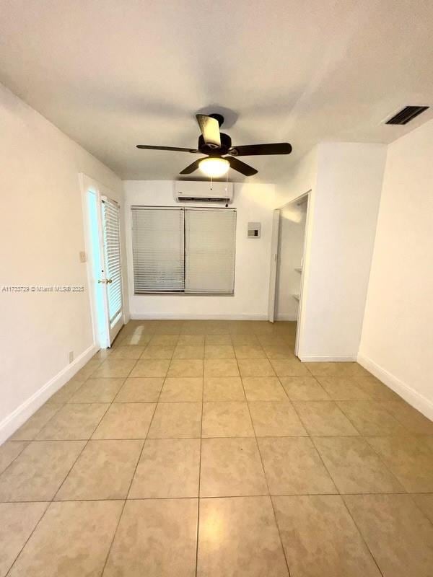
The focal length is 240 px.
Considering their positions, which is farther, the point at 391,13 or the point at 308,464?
the point at 308,464

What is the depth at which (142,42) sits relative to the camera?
126cm

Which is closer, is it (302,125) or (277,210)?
(302,125)

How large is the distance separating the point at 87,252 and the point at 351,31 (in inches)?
111

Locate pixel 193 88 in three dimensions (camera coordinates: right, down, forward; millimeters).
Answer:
(-159, -1355, 1594)

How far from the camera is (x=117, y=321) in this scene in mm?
3576

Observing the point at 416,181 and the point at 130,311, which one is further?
the point at 130,311

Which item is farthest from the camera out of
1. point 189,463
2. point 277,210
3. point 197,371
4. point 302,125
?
point 277,210

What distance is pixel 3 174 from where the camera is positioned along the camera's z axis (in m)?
1.63

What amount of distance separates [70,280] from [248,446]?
225 centimetres

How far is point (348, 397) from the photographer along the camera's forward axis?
7.30 feet

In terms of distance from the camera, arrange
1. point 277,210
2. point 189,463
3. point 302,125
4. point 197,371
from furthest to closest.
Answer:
point 277,210, point 197,371, point 302,125, point 189,463

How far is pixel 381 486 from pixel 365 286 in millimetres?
1934

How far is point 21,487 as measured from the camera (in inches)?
53.4

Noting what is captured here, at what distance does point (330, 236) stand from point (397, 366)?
1.46 meters

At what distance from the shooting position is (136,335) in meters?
3.57

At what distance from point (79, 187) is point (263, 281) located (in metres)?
3.10

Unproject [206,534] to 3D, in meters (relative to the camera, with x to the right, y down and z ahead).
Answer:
(-0.05, 1.20, 1.15)

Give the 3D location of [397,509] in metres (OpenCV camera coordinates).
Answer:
(0.98, 1.19, 1.27)

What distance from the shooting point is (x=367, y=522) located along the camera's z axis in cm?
121

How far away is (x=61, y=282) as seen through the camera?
7.52 ft

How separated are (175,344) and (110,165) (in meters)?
2.62

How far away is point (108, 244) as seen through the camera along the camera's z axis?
10.3 feet
